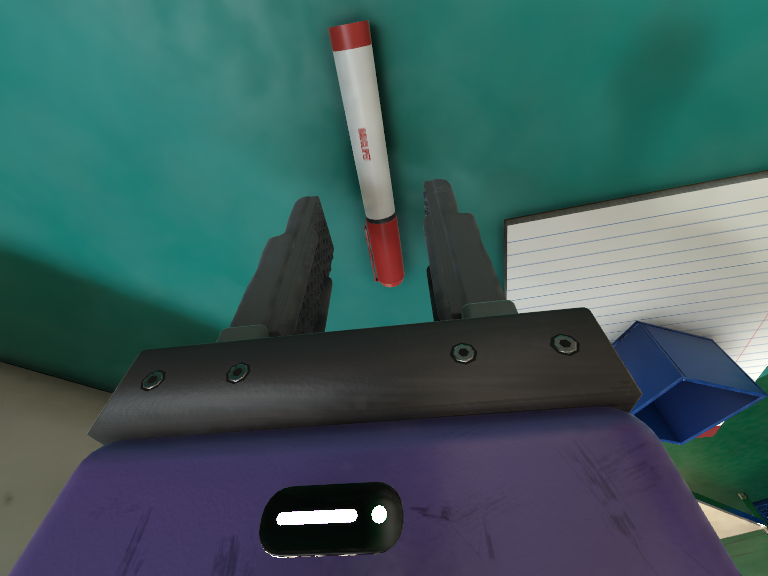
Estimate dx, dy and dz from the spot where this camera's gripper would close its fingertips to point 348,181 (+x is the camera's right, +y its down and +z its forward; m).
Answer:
(-0.016, -0.029, 0.042)

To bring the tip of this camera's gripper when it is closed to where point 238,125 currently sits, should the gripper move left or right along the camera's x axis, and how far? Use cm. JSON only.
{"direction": "left", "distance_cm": 7.0}

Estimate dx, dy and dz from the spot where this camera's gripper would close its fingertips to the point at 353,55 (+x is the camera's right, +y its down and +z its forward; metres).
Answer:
(-0.009, -0.065, -0.010)

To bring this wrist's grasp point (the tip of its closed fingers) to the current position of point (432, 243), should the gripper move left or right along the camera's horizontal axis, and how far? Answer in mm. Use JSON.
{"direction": "right", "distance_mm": 19}

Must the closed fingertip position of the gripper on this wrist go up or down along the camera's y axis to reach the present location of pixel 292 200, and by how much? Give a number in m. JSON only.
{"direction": "up", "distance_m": 0.020}

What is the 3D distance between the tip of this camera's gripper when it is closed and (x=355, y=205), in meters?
0.06

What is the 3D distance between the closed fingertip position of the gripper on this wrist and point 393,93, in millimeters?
65

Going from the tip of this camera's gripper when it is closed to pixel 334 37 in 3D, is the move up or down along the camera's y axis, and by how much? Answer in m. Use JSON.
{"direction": "up", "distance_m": 0.071}

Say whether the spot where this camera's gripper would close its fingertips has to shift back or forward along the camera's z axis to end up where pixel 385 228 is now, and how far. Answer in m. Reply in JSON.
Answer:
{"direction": "forward", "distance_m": 0.040}

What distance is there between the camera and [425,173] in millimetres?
189

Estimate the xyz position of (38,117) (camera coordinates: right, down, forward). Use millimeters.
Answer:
(-174, -86, 172)

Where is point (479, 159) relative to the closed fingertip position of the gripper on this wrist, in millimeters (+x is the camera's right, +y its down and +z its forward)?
(55, -38, 33)

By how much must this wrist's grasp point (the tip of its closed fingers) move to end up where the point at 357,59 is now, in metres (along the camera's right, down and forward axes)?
(-0.007, -0.064, -0.009)

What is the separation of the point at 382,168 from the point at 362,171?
0.01m

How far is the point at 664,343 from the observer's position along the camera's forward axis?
234mm

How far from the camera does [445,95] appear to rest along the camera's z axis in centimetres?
16.5

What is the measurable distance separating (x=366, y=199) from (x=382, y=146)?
0.03 meters

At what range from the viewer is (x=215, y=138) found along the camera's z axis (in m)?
0.18

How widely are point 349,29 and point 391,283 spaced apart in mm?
129

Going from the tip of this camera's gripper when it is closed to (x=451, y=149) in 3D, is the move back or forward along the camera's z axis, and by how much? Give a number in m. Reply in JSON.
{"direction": "forward", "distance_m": 0.030}
